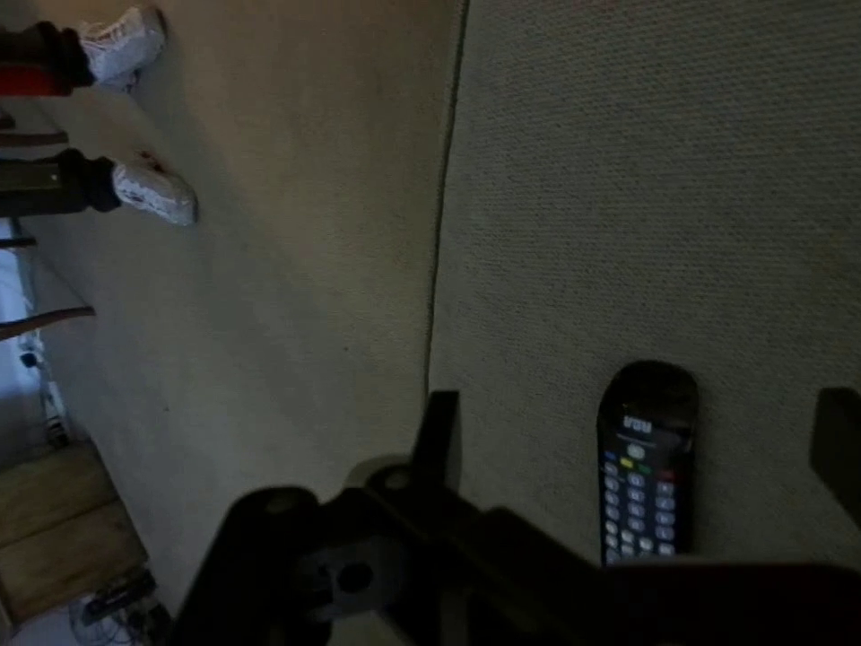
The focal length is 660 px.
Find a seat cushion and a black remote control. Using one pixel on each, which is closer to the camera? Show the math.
Seat cushion: at (730, 223), depth ≈ 28.0 cm
Black remote control: at (639, 489), depth ≈ 31.2 cm
Comparison: 28.0 < 31.2
Closer to the camera: seat cushion
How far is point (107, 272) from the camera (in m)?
2.044
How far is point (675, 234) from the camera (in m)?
0.297
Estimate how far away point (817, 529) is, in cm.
29.5
